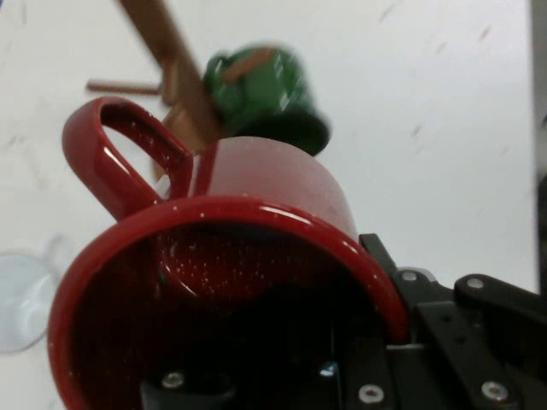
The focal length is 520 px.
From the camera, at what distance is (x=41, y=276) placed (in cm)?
50.0

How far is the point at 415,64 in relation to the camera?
528 millimetres

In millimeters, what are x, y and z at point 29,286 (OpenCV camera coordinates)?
(-232, 78, 495)

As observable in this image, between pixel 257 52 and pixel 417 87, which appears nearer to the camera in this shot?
pixel 257 52

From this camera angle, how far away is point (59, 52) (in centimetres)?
58.2

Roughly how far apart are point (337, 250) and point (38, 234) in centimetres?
46.3

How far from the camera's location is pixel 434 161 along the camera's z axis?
0.495m

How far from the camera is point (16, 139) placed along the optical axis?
1.820 feet

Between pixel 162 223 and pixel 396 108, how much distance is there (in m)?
0.431

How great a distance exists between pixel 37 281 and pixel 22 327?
4.4cm

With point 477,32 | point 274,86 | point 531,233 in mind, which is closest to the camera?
point 274,86

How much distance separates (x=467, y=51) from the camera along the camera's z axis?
0.526m

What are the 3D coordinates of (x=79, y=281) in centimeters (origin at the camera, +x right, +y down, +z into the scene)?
(-4.9, 1.9, 13.0)

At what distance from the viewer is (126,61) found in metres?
0.569

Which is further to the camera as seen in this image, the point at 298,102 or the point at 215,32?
the point at 215,32

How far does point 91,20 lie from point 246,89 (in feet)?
1.011

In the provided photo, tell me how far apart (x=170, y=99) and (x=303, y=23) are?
276 millimetres

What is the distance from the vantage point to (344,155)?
0.507 meters

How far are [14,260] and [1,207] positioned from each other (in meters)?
0.068

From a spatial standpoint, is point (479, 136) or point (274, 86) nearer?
point (274, 86)

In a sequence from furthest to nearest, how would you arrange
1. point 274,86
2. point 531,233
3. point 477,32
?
point 477,32 > point 531,233 > point 274,86

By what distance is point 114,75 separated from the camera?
0.566 metres

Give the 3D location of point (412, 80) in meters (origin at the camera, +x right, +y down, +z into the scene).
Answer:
(0.139, -0.125, 0.523)
